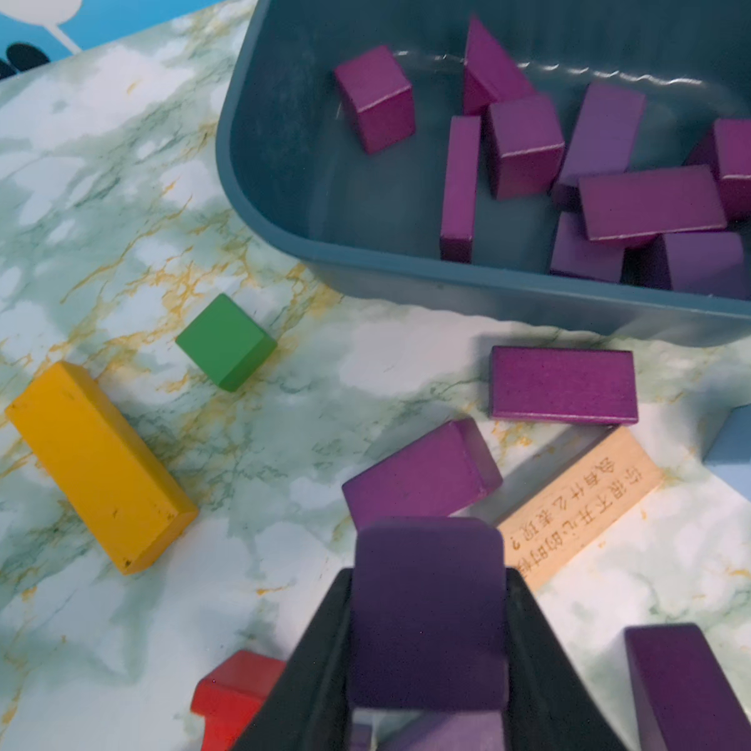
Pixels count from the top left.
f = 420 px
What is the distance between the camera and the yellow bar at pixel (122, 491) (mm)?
171

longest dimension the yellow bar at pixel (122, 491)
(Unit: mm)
92

